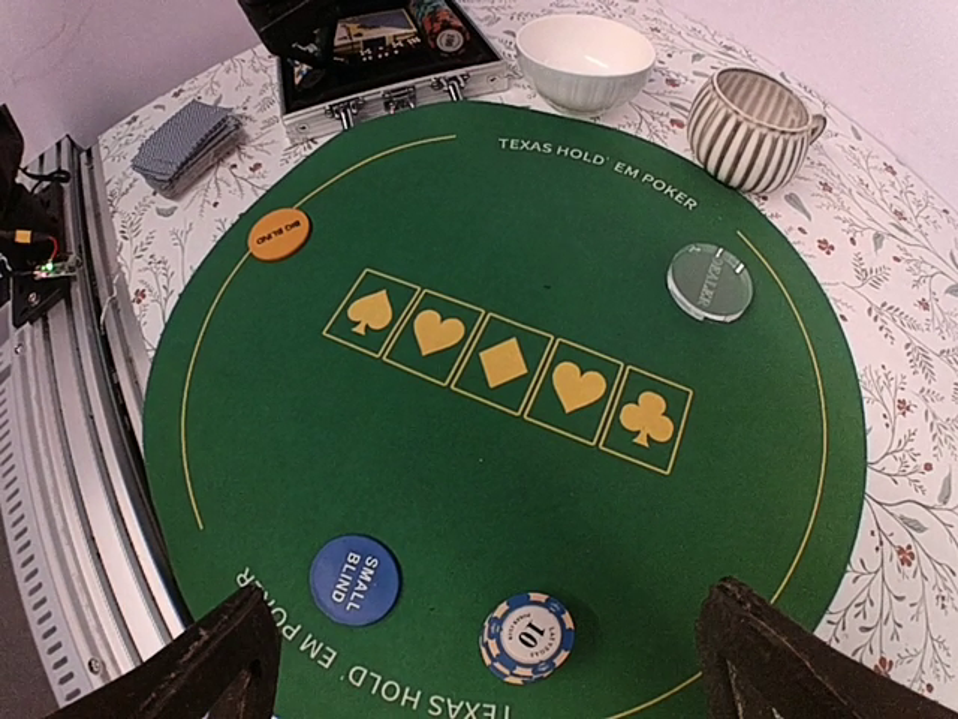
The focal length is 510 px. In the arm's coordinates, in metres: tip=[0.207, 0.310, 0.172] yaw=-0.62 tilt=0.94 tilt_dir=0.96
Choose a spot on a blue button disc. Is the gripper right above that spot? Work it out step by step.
Blue button disc: at (354, 575)
Spot straight below the gripper: (494, 615)
Error right in the image ≈ -0.072 m
Error up in the image ≈ 0.019 m
Image right, in the arm's axes = (cos(yaw), sin(yaw)) = (cos(-0.62), sin(-0.62)) = (0.814, -0.581)
Image up, in the arm's axes = (-sin(yaw), cos(yaw)) = (0.581, 0.814)
Move = error right · image right + error up · image up = -0.072 · (0.814, -0.581) + 0.019 · (0.581, 0.814) = (-0.048, 0.057) m
Goal = tip + move = (0.207, 0.310) + (-0.048, 0.057) = (0.159, 0.367) m
Distance to move = √((-0.048)² + 0.057²) = 0.075 m
Lined up (within 0.02 m)? 0.075 ≥ 0.02, so no
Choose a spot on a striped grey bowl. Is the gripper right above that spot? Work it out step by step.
Striped grey bowl: at (753, 131)
Spot straight below the gripper: (494, 615)
Error right in the image ≈ 0.195 m
Error up in the image ≈ 0.283 m
Image right, in the arm's axes = (cos(yaw), sin(yaw)) = (cos(-0.62), sin(-0.62)) = (0.814, -0.581)
Image up, in the arm's axes = (-sin(yaw), cos(yaw)) = (0.581, 0.814)
Move = error right · image right + error up · image up = 0.195 · (0.814, -0.581) + 0.283 · (0.581, 0.814) = (0.323, 0.117) m
Goal = tip + move = (0.207, 0.310) + (0.323, 0.117) = (0.530, 0.427) m
Distance to move = √(0.323² + 0.117²) = 0.344 m
Lined up (within 0.02 m)? 0.344 ≥ 0.02, so no
